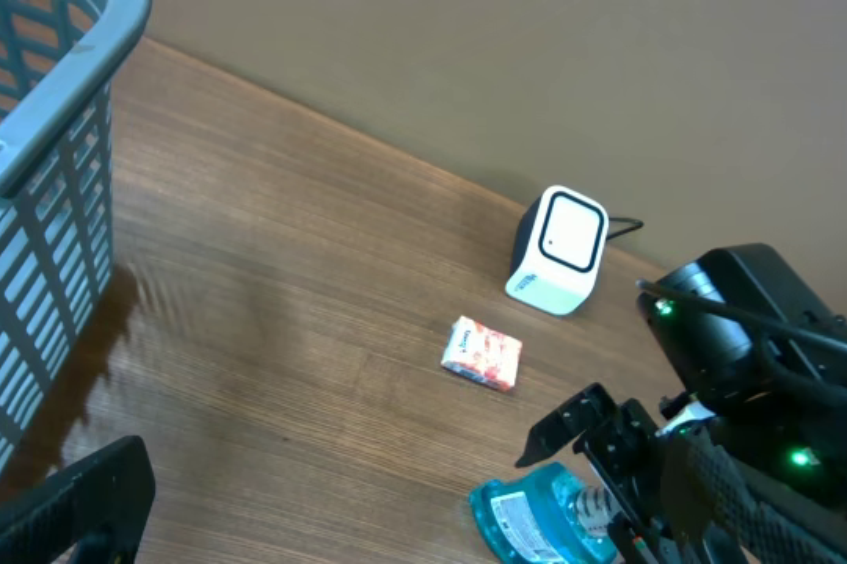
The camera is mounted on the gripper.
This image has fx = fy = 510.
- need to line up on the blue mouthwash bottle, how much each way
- right by 0.086 m, then down by 0.245 m
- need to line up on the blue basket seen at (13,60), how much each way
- left by 0.250 m, then up by 0.059 m
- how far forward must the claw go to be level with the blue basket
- 0.274 m
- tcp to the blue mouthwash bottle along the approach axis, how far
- 0.193 m
